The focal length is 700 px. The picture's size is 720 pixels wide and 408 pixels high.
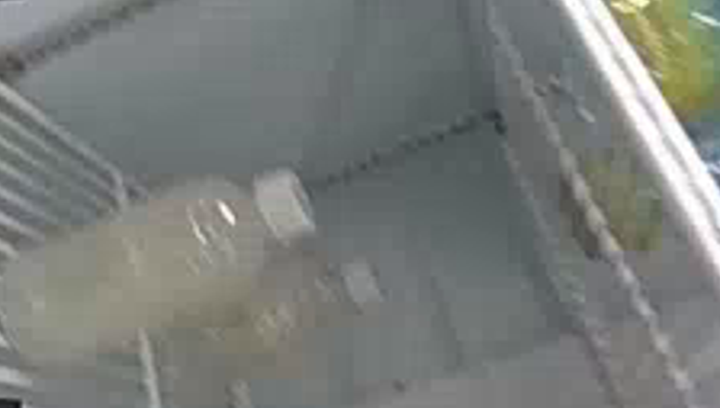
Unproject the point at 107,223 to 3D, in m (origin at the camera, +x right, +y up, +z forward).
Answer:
(-0.120, -0.009, 0.320)

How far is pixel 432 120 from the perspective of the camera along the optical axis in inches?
22.91

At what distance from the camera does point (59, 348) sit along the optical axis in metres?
0.313

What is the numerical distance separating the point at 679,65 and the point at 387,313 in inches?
14.90

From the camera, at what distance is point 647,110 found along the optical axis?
235 millimetres

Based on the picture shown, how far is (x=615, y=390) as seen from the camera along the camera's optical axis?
519mm

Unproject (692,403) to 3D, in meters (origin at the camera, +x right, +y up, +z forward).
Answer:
(0.154, -0.093, 0.348)

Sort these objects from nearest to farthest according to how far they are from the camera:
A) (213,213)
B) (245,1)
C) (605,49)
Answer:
(605,49)
(213,213)
(245,1)

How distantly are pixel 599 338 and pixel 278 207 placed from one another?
12.38 inches

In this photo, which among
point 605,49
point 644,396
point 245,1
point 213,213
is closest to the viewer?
point 605,49

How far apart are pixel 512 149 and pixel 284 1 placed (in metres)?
0.259

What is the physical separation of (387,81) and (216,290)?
0.251 metres

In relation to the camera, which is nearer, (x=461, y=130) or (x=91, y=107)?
(x=91, y=107)

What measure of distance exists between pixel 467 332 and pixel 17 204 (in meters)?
0.367

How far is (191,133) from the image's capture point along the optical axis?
490 millimetres

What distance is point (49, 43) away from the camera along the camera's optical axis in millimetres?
372

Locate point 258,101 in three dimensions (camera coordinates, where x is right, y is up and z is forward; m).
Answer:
(-0.071, 0.072, 0.482)

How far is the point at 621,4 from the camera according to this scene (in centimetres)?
27.1

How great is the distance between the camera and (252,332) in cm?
44.6

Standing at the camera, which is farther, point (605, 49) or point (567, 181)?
point (567, 181)

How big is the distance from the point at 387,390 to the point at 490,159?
8.43 inches

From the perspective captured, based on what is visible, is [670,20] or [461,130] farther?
[461,130]

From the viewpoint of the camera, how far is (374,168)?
0.621 m
